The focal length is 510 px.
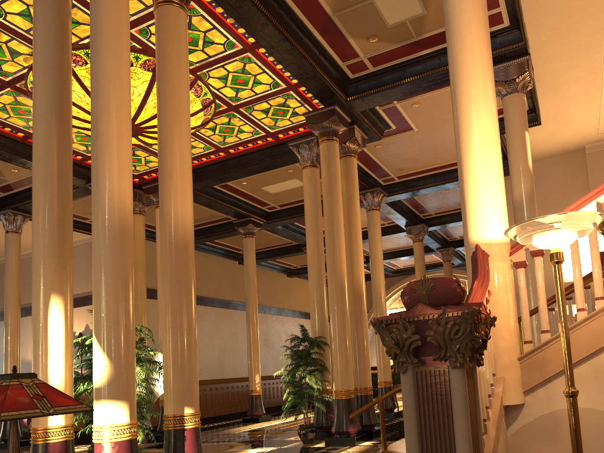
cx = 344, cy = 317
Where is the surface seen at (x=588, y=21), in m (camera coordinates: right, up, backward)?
(3.75, 4.58, -7.93)

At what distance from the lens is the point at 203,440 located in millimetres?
10944

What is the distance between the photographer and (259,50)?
7.82 metres

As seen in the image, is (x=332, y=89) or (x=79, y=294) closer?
(x=332, y=89)

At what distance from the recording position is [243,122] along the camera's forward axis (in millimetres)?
9965

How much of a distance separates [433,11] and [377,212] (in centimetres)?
629

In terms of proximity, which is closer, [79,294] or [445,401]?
[445,401]

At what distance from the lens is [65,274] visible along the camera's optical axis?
16.3 ft

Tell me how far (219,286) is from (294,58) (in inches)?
506

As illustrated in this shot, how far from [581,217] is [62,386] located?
4.57m

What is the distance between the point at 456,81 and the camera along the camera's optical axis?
414 cm

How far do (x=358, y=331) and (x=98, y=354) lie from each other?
5.65m

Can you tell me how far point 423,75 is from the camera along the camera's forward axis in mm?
8392

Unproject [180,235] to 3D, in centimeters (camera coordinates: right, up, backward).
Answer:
(-169, 85, -532)

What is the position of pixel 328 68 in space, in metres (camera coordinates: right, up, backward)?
(-0.28, 4.01, -8.26)

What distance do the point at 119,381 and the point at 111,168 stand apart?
1910mm

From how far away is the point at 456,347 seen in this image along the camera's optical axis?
214 centimetres

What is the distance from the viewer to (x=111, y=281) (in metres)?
4.50

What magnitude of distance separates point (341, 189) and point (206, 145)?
355 cm

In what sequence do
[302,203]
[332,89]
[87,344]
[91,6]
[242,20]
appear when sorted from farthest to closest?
[302,203] > [332,89] > [242,20] > [87,344] > [91,6]

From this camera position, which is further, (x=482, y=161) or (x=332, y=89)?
(x=332, y=89)

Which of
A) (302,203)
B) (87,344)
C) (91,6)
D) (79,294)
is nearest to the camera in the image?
(91,6)

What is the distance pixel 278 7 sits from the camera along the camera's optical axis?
687cm
